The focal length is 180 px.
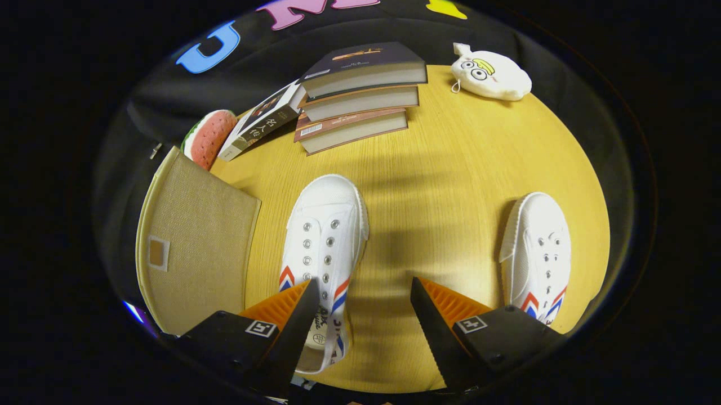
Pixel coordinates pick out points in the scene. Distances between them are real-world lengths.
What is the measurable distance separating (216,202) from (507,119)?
0.48 m

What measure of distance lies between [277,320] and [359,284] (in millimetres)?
121

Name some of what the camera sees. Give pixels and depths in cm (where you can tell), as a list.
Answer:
- white cartoon pouch (490, 73)
- watermelon-slice plush (209, 138)
- round yellow wooden table (450, 180): 20.6 cm
- beige fabric storage box (194, 247)

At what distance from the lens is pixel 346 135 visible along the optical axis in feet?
0.85

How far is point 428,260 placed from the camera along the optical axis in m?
0.18

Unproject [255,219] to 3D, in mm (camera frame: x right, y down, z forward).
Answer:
(-177, 17, 259)

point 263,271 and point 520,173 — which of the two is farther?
point 263,271

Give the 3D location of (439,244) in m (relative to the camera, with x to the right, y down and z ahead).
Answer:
(0.078, 0.042, 0.182)

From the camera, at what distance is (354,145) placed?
0.874ft

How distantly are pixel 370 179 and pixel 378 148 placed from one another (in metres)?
0.06

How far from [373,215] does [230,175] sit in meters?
0.37

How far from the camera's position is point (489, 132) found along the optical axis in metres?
0.22

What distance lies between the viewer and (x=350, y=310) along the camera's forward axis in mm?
178

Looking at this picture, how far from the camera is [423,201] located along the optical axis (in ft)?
0.67

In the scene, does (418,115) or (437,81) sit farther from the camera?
(437,81)

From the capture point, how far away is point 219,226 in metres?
0.19

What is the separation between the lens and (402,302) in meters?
0.17
